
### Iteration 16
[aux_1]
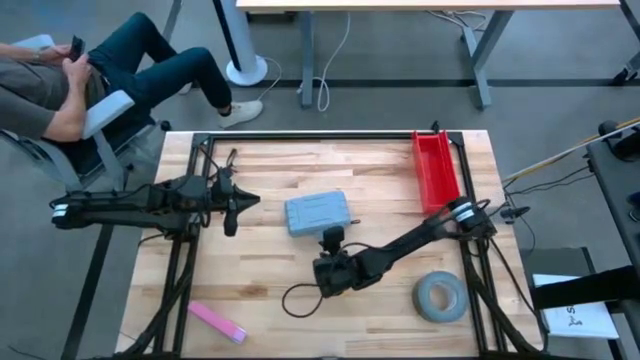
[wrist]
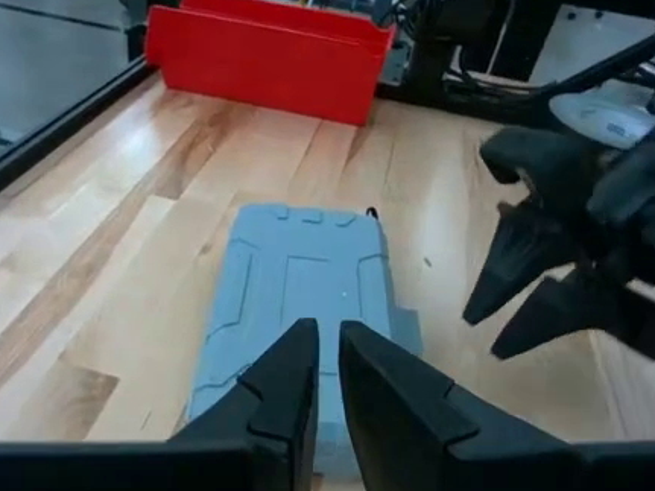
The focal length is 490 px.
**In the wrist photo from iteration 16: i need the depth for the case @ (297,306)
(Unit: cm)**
The distance between the lens and the case @ (297,306) is 31 cm.


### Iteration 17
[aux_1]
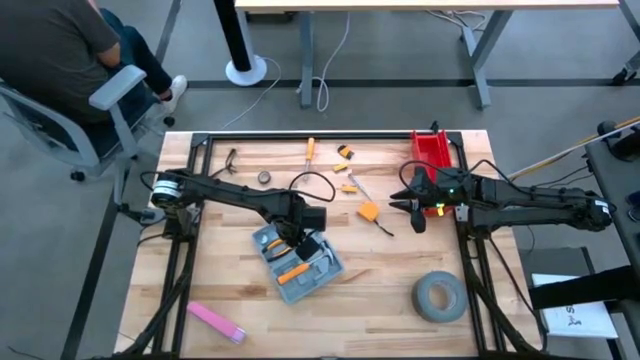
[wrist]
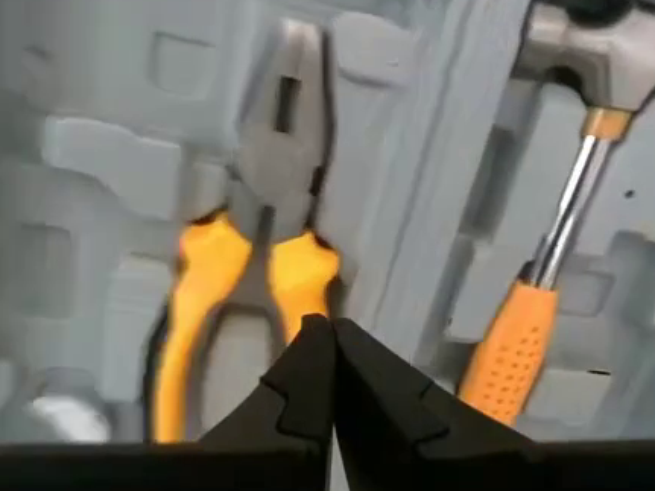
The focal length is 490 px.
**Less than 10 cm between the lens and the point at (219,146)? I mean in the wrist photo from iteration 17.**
No

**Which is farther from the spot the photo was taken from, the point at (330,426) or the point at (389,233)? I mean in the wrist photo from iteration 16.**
Ranking the point at (330,426) and the point at (389,233) by depth, the farther comes out as the point at (389,233).

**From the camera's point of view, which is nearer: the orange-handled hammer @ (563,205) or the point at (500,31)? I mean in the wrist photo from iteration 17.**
In the depth comparison of the orange-handled hammer @ (563,205) and the point at (500,31), the closer one is the point at (500,31).

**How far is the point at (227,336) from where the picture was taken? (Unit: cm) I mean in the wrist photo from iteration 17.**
Looking through the camera, the point at (227,336) is about 16 cm away.

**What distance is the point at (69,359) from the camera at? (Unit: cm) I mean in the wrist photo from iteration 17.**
The point at (69,359) is at a depth of 16 cm.

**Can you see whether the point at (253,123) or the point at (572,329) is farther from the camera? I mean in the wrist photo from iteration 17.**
Between the point at (253,123) and the point at (572,329), the object deeper in the scene is the point at (572,329).

